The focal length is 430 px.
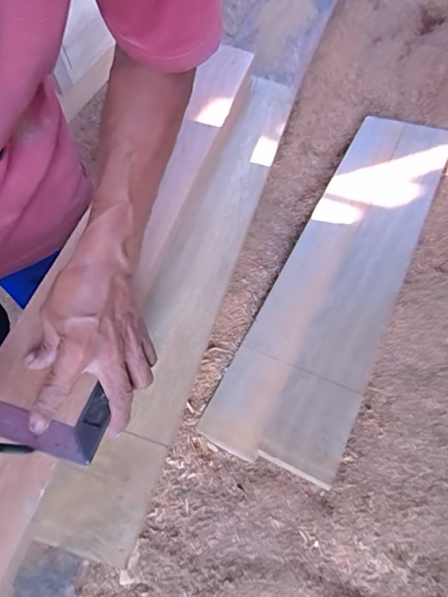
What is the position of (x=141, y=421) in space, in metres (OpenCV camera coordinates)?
(-0.091, 0.136, 0.472)

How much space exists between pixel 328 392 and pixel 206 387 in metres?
0.182

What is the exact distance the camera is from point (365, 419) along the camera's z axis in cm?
66.2

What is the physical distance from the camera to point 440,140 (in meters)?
0.930

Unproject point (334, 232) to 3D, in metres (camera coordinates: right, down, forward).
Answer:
(0.212, -0.127, 0.824)

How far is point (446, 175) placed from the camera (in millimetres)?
911

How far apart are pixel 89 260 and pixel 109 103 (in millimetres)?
144

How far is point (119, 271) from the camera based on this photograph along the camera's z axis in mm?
388

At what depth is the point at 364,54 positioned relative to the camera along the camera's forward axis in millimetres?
1199

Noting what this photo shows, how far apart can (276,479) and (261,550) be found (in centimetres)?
9.1

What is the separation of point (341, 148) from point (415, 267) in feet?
1.277

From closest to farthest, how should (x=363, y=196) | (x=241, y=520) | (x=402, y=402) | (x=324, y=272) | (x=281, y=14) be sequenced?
(x=241, y=520) → (x=402, y=402) → (x=324, y=272) → (x=363, y=196) → (x=281, y=14)

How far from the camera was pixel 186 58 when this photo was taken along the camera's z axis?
35.5cm

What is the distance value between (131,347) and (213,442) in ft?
0.949

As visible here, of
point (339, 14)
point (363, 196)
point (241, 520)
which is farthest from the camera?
point (339, 14)

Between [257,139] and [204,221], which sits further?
[257,139]

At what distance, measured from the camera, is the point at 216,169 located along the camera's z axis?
0.681m

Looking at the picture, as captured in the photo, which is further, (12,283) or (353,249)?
(353,249)

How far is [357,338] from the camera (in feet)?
2.272

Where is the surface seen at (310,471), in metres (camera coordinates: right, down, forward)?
(0.116, 0.230, 0.574)

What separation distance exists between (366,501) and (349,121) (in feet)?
2.890

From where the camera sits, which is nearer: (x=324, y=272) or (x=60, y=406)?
(x=60, y=406)

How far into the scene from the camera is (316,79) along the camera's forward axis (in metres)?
1.063
